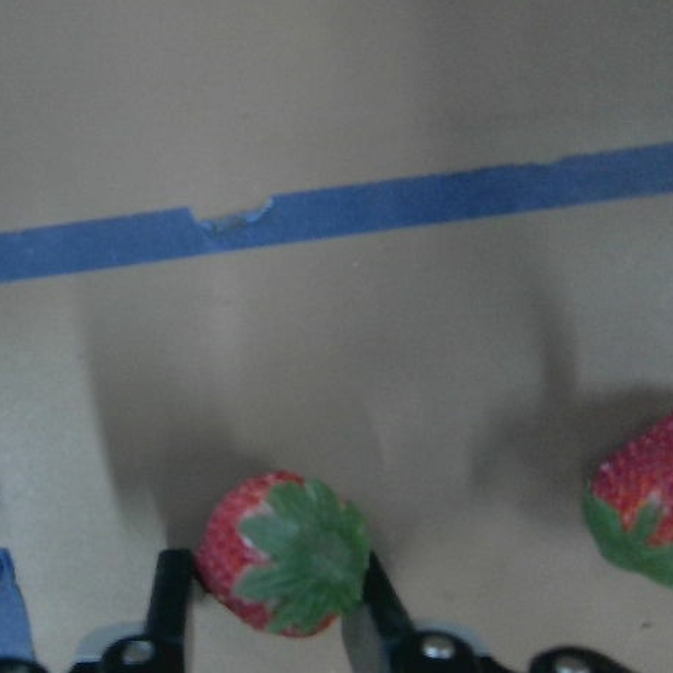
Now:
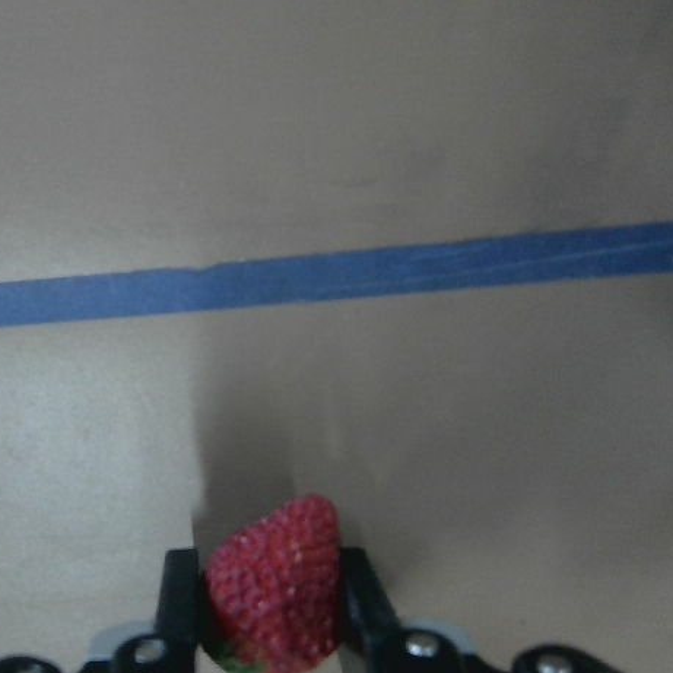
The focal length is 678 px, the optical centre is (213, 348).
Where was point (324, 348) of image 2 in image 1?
[664, 243]
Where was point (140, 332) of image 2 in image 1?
[477, 236]
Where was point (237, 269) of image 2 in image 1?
[585, 162]
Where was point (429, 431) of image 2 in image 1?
out of view
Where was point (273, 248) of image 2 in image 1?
[624, 138]
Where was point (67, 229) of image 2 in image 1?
[407, 124]
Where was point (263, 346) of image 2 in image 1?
[604, 245]
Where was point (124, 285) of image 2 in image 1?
[465, 185]
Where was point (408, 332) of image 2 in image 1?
out of view
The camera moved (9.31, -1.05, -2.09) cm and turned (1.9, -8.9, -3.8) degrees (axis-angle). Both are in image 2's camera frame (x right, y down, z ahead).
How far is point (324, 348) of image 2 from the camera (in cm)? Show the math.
Same point in image 1: (664, 243)
Lens distortion: small
Without the rotation = (664, 243) rotated by (-1.9, 8.9, 3.8) degrees = (839, 291)
Disparity in x = 839 − 324 = 515 px
Pixels from centre = 839 − 213 = 626 px
Depth = (focal length × move right − pixels from centre × move ahead) / disparity = (678 × 9.31 − 626 × (-2.09)) / 515 = (6312.18 − (-1308.34)) / 515 = 7620.52 / 515 = 14.8 cm
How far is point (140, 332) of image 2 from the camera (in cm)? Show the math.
Same point in image 1: (477, 236)
Lens distortion: small
Without the rotation = (477, 236) rotated by (-1.9, 8.9, 3.8) degrees = (612, 274)
Disparity in x = 612 − 140 = 472 px
Pixels from centre = 612 − 213 = 399 px
Depth = (focal length × move right − pixels from centre × move ahead) / disparity = (678 × 9.31 − 399 × (-2.09)) / 472 = (6312.18 − (-833.91)) / 472 = 7146.09 / 472 = 15.1 cm
